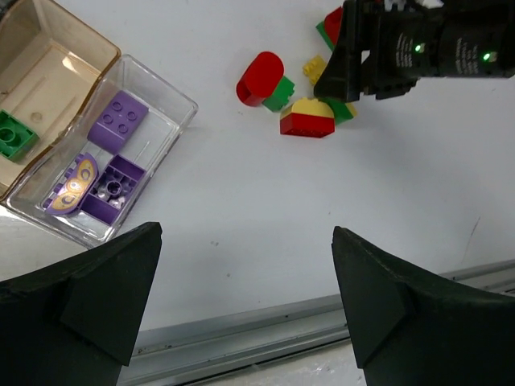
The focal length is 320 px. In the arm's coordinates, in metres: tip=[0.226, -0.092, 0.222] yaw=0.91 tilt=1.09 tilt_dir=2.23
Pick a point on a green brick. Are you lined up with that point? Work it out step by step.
Green brick: at (14, 133)
Where the gripper would land, going straight down: (168, 237)
Error right in the image: about -0.141 m
Error up in the image: about 0.087 m
Image right, in the arm's axes = (cos(yaw), sin(yaw)) = (cos(0.91), sin(0.91)) = (0.614, 0.790)
Image up, in the arm's axes = (-sin(yaw), cos(yaw)) = (-0.790, 0.614)
Move = error right * image right + error up * image up = -0.141 * (0.614, 0.790) + 0.087 * (-0.790, 0.614) = (-0.155, -0.058) m
Target = tip + move = (0.226, -0.092) + (-0.155, -0.058) = (0.071, -0.150) m
Distance to move = sqrt((-0.155)^2 + (-0.058)^2) = 0.165 m
Lined up (within 0.02 m)? 0.165 >= 0.02, so no
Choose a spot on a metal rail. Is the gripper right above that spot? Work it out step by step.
Metal rail: at (265, 330)
Where the gripper would land, going straight down: (168, 237)
Error right in the image: about 0.123 m
Error up in the image: about -0.111 m
Image right, in the arm's axes = (cos(yaw), sin(yaw)) = (cos(0.91), sin(0.91)) = (0.614, 0.790)
Image up, in the arm's axes = (-sin(yaw), cos(yaw)) = (-0.790, 0.614)
Move = error right * image right + error up * image up = 0.123 * (0.614, 0.790) + (-0.111) * (-0.790, 0.614) = (0.163, 0.029) m
Target = tip + move = (0.226, -0.092) + (0.163, 0.029) = (0.389, -0.063) m
Distance to move = sqrt(0.163^2 + 0.029^2) = 0.166 m
Lined up (within 0.02 m)? 0.166 >= 0.02, so no
